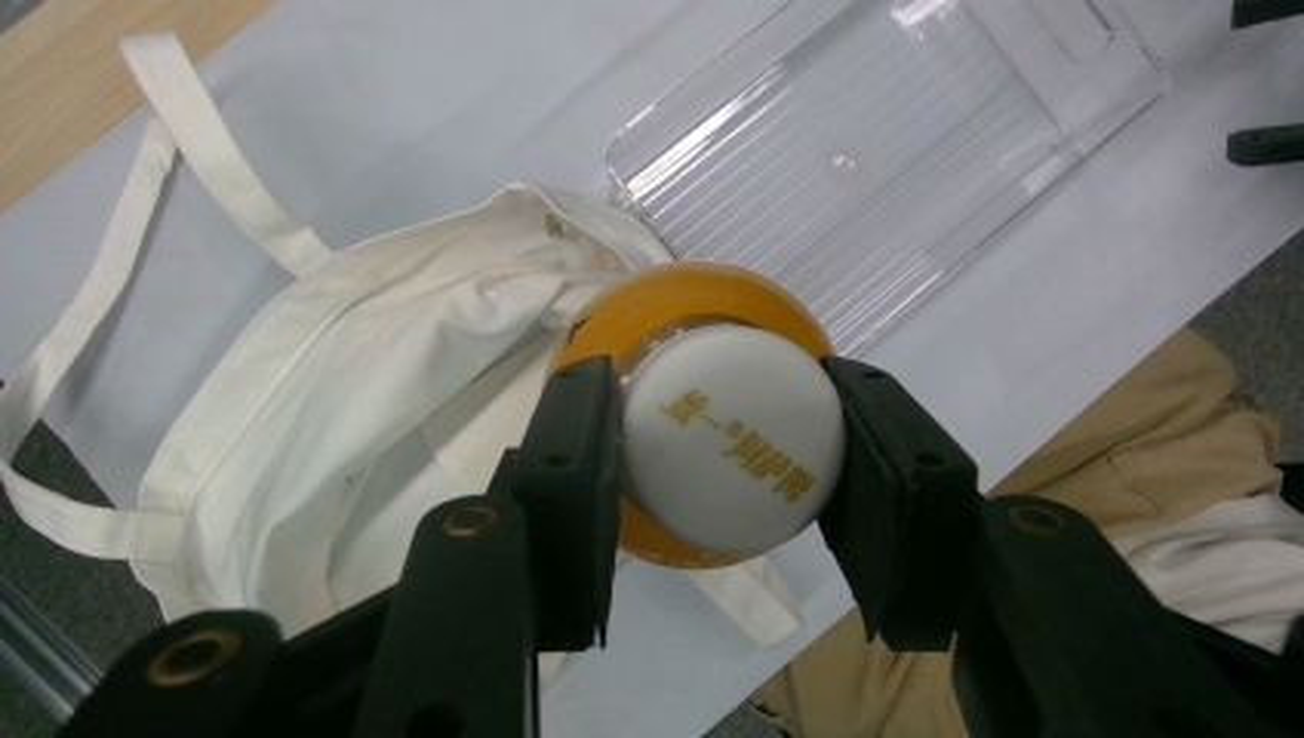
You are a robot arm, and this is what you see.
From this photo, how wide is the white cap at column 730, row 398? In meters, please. Around 0.029 m
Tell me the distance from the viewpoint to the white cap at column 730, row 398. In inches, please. Around 3.5 in
